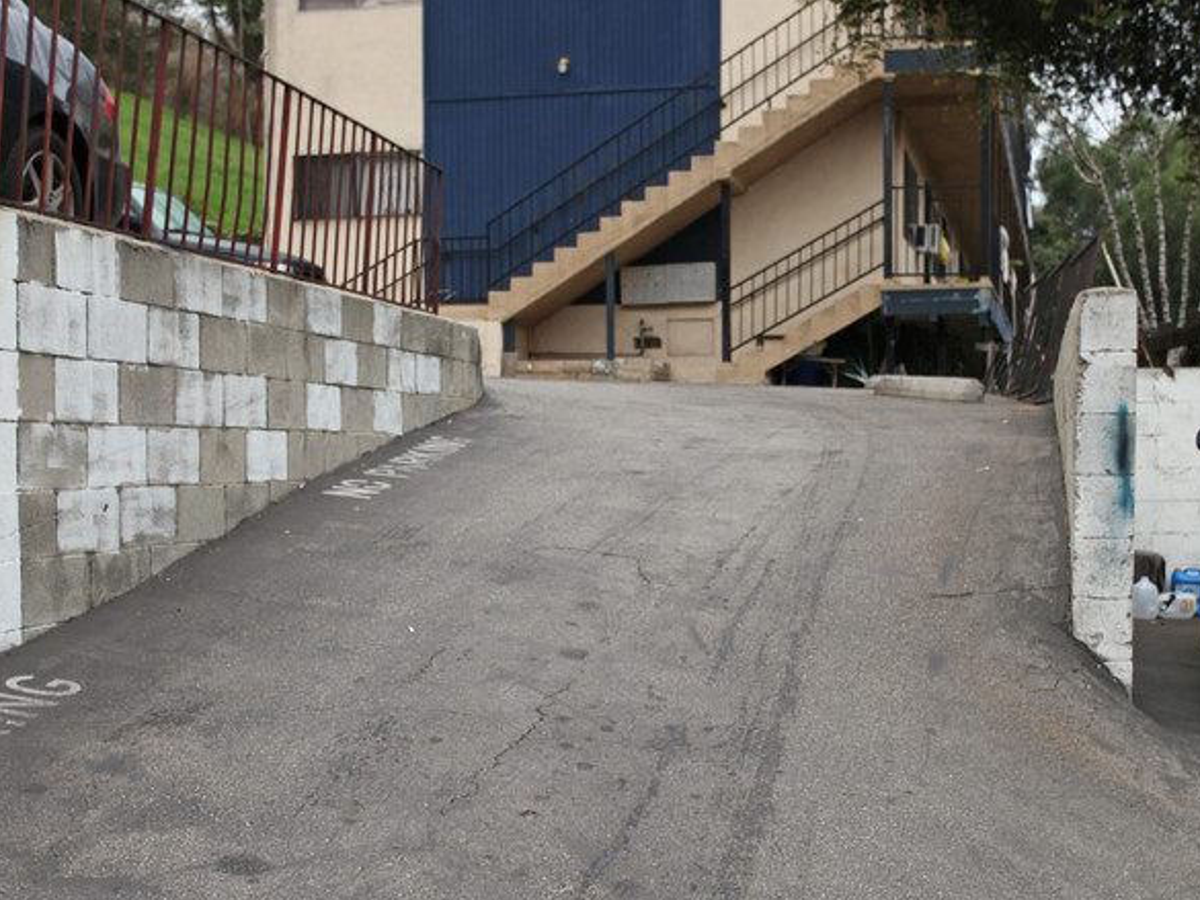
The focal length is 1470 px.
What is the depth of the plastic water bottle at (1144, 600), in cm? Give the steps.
Edge pixels: (1146, 575), (1146, 620)
Real size ~ 29.2 cm
Apparent size = 620 - 575 = 45 px
Depth = focal length * real size / apparent size = 1470 * 29.2 / 45 = 953.9 cm
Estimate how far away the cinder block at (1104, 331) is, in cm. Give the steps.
Edge pixels: (1082, 292), (1136, 365)
Real size ~ 39.6 cm
Apparent size = sqrt((1136 - 1082)**2 + (365 - 292)**2) = 91 px
Depth = focal length * real size / apparent size = 1470 * 39.6 / 91 = 639.7 cm
